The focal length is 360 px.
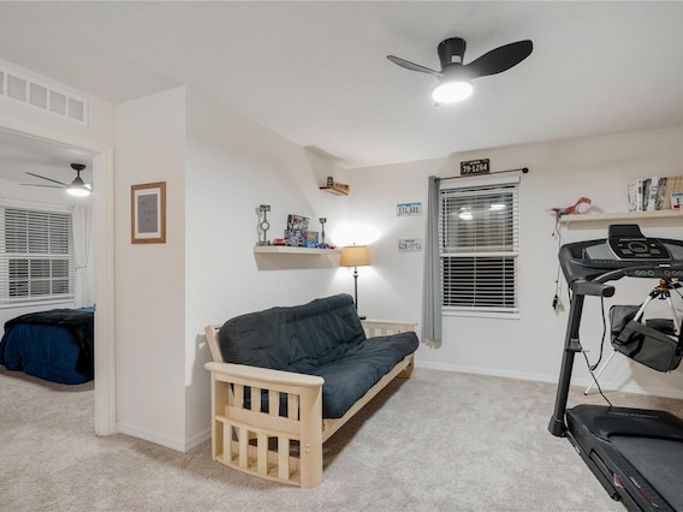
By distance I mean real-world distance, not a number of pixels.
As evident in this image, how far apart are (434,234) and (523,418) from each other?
1982mm

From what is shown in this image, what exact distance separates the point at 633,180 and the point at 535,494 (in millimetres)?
2913

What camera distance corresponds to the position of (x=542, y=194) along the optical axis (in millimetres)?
3569

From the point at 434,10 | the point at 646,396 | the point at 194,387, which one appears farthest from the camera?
the point at 646,396

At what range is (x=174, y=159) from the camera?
2.41 m

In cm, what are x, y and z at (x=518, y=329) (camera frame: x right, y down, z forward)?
(184, 77, 367)

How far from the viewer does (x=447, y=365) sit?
156 inches

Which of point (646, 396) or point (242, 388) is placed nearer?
point (242, 388)

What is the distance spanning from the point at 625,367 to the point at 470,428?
1.84 m

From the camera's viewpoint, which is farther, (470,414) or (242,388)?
(470,414)

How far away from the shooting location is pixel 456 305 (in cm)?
400

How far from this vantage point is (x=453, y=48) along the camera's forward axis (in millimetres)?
1867

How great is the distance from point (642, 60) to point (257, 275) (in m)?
2.95

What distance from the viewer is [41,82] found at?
2233 millimetres

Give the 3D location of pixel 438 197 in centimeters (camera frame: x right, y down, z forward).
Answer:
(109, -65, 400)

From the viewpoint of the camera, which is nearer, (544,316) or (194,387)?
(194,387)

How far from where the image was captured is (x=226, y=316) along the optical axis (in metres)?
2.70

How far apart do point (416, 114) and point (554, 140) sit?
1621mm

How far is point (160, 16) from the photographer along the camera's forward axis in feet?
5.57

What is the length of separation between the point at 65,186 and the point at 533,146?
5.90 meters

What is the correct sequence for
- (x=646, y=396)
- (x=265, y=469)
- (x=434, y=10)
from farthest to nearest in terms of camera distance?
(x=646, y=396), (x=265, y=469), (x=434, y=10)

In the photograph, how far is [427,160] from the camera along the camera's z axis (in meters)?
4.10

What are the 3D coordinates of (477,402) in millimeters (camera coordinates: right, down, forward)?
(1175, 1256, 3058)
